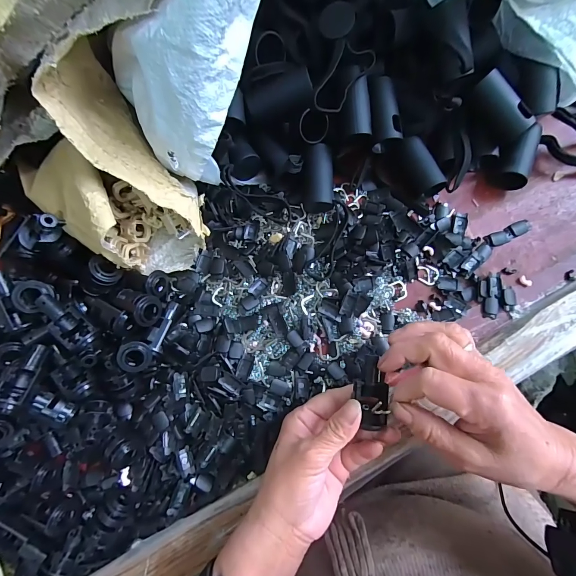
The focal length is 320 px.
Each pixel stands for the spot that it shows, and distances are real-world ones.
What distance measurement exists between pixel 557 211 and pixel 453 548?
33.5cm

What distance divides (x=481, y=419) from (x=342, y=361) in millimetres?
132

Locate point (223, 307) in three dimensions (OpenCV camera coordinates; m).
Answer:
(-0.064, 0.019, 0.315)

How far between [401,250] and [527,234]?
13.2 cm

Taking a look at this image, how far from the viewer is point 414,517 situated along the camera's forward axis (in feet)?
0.996

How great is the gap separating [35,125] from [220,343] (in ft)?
0.780

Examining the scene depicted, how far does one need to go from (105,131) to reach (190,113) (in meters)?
0.085

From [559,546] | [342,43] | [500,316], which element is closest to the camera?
[559,546]

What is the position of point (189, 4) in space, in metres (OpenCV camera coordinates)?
(-0.054, -0.155, 0.174)

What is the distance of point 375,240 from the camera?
0.317m

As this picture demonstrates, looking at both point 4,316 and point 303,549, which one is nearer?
point 303,549

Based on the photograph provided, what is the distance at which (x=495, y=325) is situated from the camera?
1.012 feet

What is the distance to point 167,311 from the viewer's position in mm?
302

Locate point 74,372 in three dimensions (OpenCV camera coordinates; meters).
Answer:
(-0.190, 0.075, 0.284)

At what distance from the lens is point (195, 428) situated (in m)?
0.286

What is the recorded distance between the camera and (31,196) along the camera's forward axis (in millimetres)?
304

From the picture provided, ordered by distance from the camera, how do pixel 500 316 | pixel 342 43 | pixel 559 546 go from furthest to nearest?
pixel 500 316 > pixel 342 43 > pixel 559 546

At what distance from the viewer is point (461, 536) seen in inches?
11.23

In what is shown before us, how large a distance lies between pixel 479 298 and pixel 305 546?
259 mm

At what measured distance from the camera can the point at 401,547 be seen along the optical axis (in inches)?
11.03

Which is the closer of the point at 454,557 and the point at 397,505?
the point at 454,557

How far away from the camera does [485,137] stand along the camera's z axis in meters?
0.309

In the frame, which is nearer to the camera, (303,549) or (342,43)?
(303,549)
